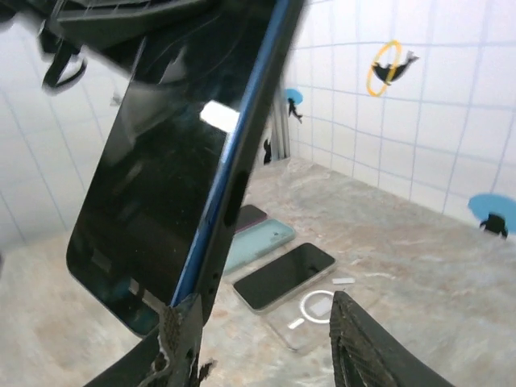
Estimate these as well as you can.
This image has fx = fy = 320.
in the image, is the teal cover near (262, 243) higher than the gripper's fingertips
yes
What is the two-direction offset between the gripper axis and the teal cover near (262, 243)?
left: 0.5 cm, down: 23.7 cm
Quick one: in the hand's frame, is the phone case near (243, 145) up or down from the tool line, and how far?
up: 4.4 cm
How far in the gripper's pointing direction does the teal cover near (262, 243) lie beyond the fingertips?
37.6 cm
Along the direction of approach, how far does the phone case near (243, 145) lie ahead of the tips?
2.2 cm
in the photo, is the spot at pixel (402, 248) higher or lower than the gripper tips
higher
